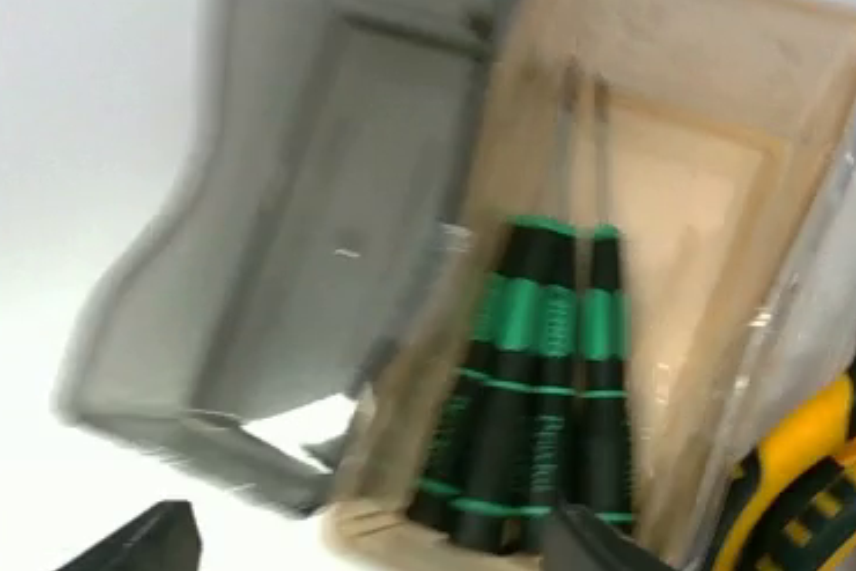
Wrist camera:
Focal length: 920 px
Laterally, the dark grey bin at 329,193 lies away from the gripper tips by 1.3 centimetres to the left.
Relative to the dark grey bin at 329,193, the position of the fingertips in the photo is lower.
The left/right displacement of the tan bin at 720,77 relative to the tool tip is 9.7 centimetres to the right.
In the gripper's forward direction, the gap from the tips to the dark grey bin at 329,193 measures 16.6 centimetres.
